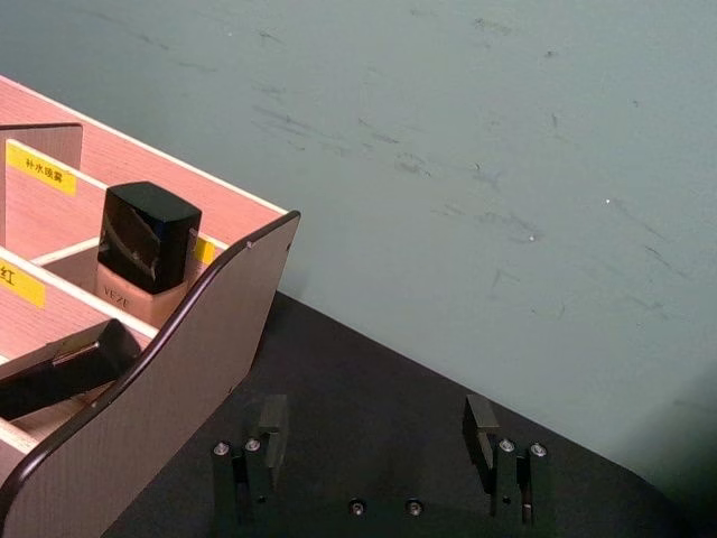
distance from camera to the spot at [445, 402]?
38.7 centimetres.
What distance separates the spot at [655, 483] from the camera?
41.6 centimetres.
the spot at [225, 22] or the spot at [72, 315] nearer to camera
The spot at [72, 315].
Depth reading at the spot at [621, 399]?
39.5 centimetres.
Estimate, in the real 3D scene, the distance from the spot at [225, 22] to the spot at [445, 402].
38.7 centimetres.
how about the spot at [350, 300], is it farther than 70 centimetres from the camera
True or false?
False.
